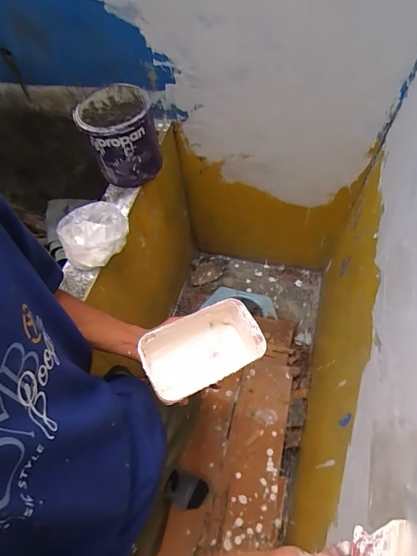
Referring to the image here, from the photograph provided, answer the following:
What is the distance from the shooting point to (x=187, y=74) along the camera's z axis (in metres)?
0.878

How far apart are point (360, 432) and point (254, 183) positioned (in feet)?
2.779

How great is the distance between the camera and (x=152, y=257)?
107.0cm

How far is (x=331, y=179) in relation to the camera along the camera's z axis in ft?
3.528

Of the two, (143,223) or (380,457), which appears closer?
(380,457)

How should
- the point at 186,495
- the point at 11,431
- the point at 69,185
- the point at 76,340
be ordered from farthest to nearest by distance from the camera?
1. the point at 69,185
2. the point at 186,495
3. the point at 76,340
4. the point at 11,431

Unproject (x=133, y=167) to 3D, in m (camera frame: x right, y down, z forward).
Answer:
(-0.190, -0.282, 0.852)

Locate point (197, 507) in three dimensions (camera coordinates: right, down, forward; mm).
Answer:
(-40, 807, 1176)

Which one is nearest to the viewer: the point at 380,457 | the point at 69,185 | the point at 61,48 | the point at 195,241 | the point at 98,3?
the point at 380,457

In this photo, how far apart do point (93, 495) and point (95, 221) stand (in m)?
0.595

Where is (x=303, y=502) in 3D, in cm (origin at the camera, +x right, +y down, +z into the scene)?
(31.0, 73.2, 108.9)

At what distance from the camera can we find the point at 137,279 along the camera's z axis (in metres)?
0.974

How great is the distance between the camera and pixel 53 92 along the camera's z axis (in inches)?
41.44

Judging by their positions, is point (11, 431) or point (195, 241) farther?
point (195, 241)

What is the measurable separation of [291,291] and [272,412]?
553mm

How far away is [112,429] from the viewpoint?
1.403 feet

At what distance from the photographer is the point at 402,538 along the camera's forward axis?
0.410 m

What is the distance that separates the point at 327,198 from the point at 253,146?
0.315 metres

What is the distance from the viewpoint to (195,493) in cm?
121.4

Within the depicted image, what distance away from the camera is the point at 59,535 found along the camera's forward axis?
343 mm

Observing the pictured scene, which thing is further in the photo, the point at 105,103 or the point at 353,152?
the point at 353,152

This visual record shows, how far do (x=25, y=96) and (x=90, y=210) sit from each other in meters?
0.601

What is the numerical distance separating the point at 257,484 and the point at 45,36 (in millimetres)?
1552
